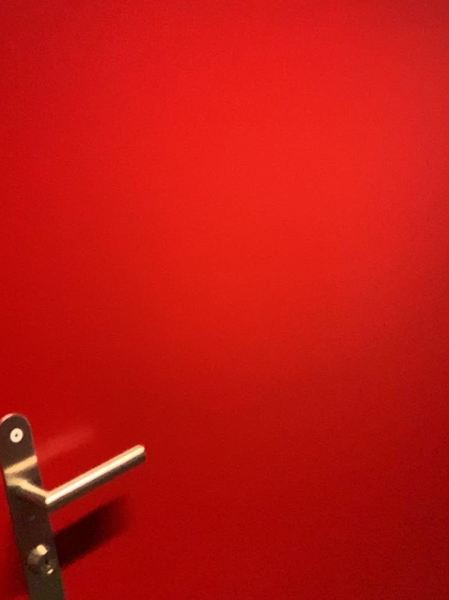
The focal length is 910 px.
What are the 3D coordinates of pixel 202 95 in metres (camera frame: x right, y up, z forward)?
(-0.03, 0.24, 1.07)

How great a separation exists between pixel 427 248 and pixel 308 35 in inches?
15.9

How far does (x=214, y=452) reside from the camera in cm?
113

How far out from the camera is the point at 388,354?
4.46 feet

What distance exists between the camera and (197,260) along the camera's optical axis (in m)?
1.09

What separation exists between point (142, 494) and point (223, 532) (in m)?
0.15

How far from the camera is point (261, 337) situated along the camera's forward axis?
117 centimetres

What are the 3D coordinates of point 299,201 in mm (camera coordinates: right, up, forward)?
(99, 129, 1199)

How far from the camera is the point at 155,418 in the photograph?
1.06m

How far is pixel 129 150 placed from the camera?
3.31 feet

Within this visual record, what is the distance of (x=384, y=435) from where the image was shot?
1.37m

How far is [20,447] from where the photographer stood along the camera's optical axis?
93 centimetres

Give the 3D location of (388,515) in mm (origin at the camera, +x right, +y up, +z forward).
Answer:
(250, -329, 1393)

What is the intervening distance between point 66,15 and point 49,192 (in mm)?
184

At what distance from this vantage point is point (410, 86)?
1346mm
